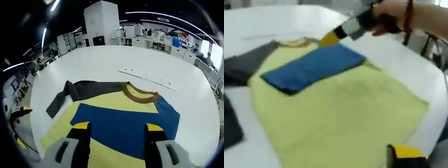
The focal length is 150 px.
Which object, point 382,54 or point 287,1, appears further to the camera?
point 287,1

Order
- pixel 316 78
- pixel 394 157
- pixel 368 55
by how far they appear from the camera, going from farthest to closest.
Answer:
pixel 368 55, pixel 316 78, pixel 394 157

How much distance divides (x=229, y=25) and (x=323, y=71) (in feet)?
1.720

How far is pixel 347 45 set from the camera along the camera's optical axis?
557 mm

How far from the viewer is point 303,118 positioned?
9.37 inches

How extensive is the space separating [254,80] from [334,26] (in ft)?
1.806

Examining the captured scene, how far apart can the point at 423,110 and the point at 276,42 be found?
1.513 feet

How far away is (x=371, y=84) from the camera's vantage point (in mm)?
368

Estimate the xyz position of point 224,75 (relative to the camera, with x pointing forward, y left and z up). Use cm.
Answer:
(23.6, 20.8, 1.7)

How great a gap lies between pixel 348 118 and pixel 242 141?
0.173 meters

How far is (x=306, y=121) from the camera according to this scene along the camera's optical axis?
23.5cm

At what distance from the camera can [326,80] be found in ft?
1.108

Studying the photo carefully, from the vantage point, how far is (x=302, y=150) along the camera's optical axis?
192 millimetres

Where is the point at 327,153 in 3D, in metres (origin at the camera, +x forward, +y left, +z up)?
(0.198, 0.007, -0.095)

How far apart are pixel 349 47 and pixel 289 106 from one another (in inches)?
14.06

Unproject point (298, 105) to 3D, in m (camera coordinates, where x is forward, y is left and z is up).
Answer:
(0.259, 0.064, -0.037)

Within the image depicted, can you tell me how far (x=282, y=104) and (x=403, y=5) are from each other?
11.06 inches

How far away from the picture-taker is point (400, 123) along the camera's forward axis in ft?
0.927

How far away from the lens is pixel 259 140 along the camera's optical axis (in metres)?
0.186

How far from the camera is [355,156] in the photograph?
20.5 cm

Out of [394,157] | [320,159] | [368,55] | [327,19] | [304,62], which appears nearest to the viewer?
[394,157]

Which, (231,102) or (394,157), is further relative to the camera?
(231,102)

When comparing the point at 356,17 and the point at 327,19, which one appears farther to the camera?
the point at 327,19
